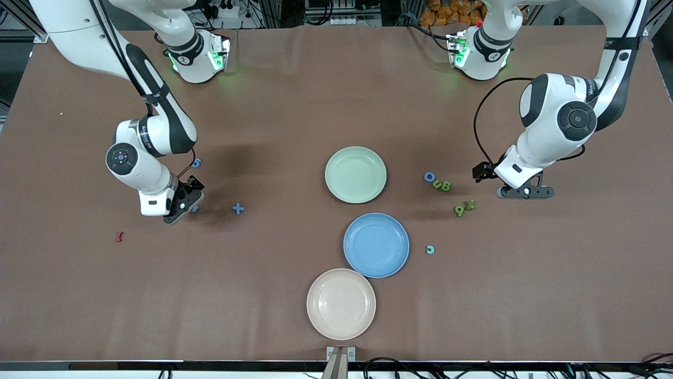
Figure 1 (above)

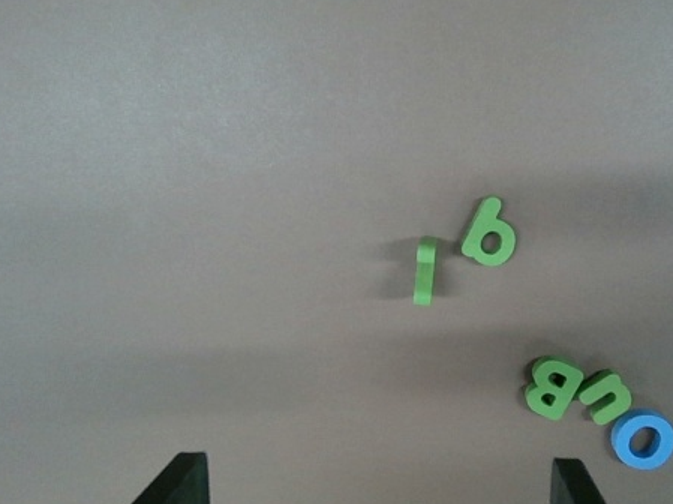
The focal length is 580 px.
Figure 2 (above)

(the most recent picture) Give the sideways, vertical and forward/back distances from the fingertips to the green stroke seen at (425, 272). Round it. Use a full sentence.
To land the fingertips on the green stroke seen at (425, 272), translate the gripper 0.01m to the right, 0.05m up and 0.13m forward.
